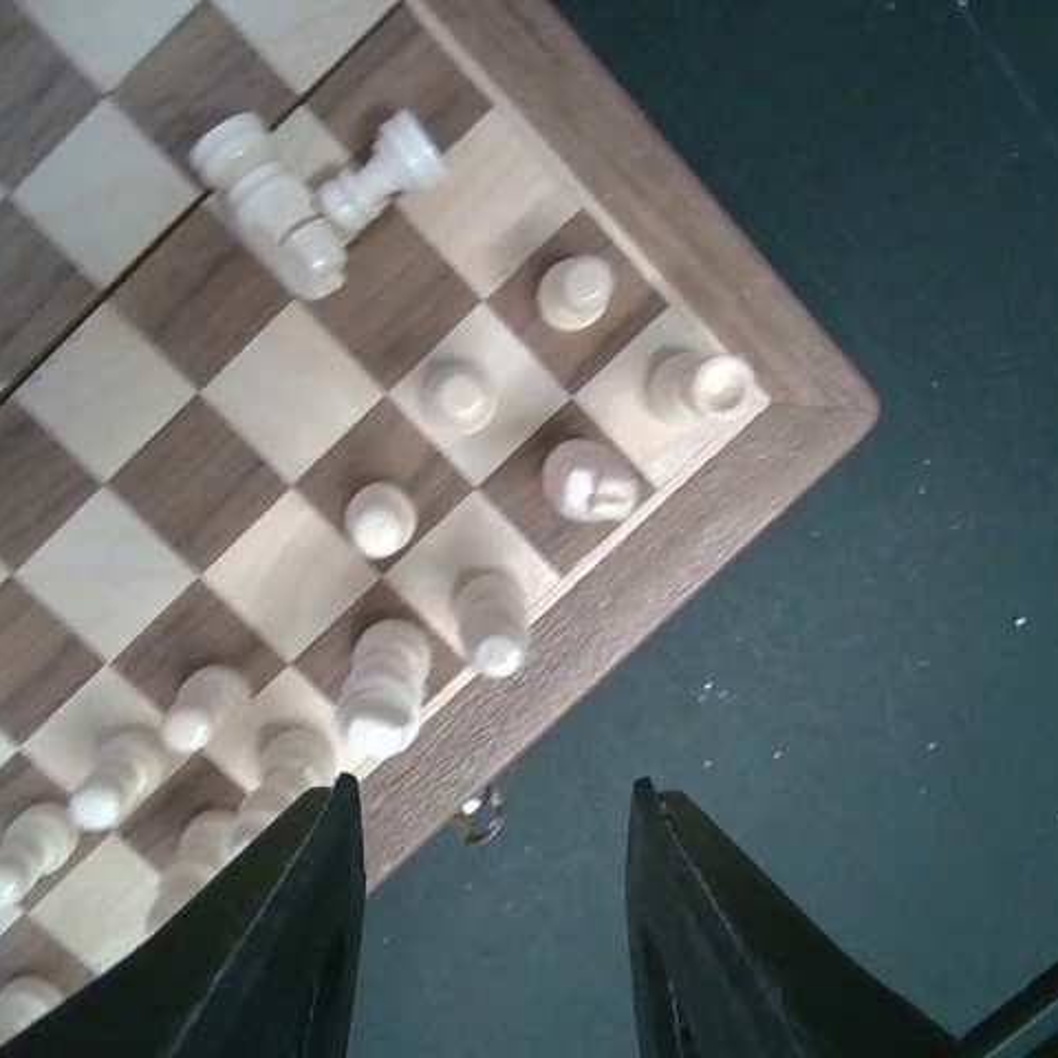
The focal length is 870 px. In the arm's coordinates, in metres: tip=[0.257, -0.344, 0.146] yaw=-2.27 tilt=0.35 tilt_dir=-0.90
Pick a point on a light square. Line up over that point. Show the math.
Light square: pixel (292, 395)
Spot straight below the gripper: (474, 667)
Offset right in the image ≈ -0.040 m
Offset up in the image ≈ 0.054 m
Image right, in the arm's axes = (cos(yaw), sin(yaw)) = (cos(-2.27), sin(-2.27)) = (-0.644, -0.765)
Image up, in the arm's axes = (-sin(yaw), cos(yaw)) = (0.765, -0.644)
Move = offset right × image right + offset up × image up = -0.040 × (-0.644, -0.765) + 0.054 × (0.765, -0.644) = (0.067, -0.004) m
New position = tip + move = (0.257, -0.344) + (0.067, -0.004) = (0.324, -0.348) m
Distance to move = √(0.067² + (-0.004)²) = 0.067 m
Lined up before the move (within 0.02 m)? 0.067 ≥ 0.02, so no
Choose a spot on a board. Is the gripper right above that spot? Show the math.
Board: pixel (128, 527)
Spot straight below the gripper: (474, 667)
Offset right in the image ≈ -0.078 m
Offset up in the image ≈ 0.023 m
Image right, in the arm's axes = (cos(yaw), sin(yaw)) = (cos(-2.27), sin(-2.27)) = (-0.644, -0.765)
Image up, in the arm's axes = (-sin(yaw), cos(yaw)) = (0.765, -0.644)
Move = offset right × image right + offset up × image up = -0.078 × (-0.644, -0.765) + 0.023 × (0.765, -0.644) = (0.068, 0.045) m
New position = tip + move = (0.257, -0.344) + (0.068, 0.045) = (0.325, -0.299) m
Distance to move = √(0.068² + 0.045²) = 0.082 m
Lined up (within 0.02 m)? 0.082 ≥ 0.02, so no
